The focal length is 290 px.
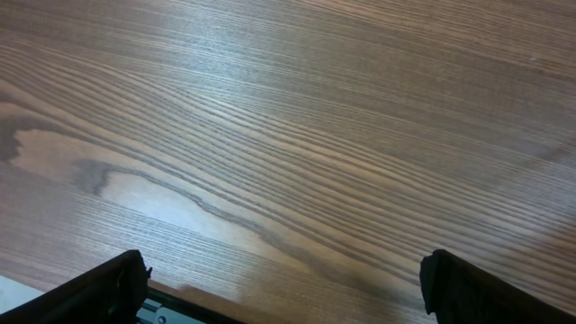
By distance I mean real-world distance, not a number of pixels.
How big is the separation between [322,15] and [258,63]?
0.081 metres

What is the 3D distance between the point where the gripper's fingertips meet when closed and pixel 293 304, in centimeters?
25.9

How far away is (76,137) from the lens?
0.340 m

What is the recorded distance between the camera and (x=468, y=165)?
0.291m

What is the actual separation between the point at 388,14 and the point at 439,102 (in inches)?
3.99

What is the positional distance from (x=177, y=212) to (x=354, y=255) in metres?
0.201

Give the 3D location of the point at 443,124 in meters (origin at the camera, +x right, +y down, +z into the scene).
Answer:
(0.154, -0.038, 0.291)

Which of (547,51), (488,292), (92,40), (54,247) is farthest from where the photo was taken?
(54,247)

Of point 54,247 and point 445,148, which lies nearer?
point 445,148

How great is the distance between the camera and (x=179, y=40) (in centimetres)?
31.7

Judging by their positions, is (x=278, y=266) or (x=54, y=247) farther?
(x=54, y=247)

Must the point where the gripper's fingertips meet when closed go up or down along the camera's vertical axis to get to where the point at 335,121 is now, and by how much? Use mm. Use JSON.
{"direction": "up", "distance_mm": 77}

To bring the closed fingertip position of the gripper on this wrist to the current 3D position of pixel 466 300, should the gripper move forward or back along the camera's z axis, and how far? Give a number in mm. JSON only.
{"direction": "back", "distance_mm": 17}

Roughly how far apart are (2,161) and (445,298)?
48.1cm

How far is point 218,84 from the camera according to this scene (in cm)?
31.6

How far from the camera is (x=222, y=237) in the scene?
1.074 ft

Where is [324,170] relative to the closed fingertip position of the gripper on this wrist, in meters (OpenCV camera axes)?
(0.038, -0.026, 0.213)

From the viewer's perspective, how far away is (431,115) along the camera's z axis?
0.958 feet

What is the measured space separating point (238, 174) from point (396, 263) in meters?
0.192

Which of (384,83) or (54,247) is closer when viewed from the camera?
(384,83)

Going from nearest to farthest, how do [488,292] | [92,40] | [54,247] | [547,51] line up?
[488,292] → [547,51] → [92,40] → [54,247]

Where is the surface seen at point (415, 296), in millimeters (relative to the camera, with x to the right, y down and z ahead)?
(133, 141, 307)

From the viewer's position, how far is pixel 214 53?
0.314 m

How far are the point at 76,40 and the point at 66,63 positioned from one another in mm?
29

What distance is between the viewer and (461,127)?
289mm

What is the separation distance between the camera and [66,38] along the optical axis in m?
0.333

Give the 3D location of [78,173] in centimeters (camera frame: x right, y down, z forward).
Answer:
(-25.0, 1.2, 34.4)
